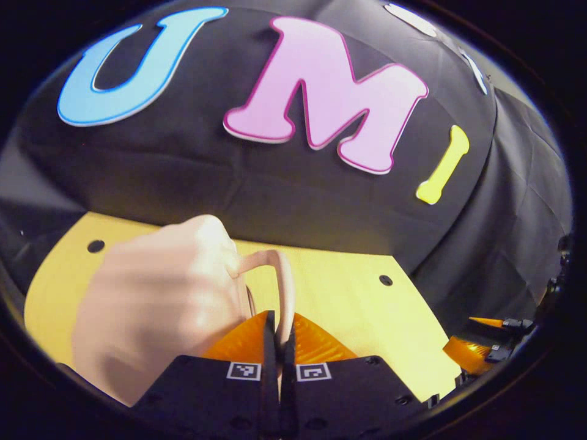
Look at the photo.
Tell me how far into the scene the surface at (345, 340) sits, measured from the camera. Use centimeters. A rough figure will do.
Estimated at 36 cm.
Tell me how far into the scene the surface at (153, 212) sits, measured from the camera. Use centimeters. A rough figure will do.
Estimated at 44 cm.
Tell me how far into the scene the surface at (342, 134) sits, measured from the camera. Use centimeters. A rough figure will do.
Estimated at 37 cm.
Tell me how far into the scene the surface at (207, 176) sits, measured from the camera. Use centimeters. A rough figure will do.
Estimated at 39 cm.
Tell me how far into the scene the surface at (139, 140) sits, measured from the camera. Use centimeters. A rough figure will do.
Estimated at 27 cm.
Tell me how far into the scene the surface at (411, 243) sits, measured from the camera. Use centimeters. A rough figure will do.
Estimated at 74 cm.
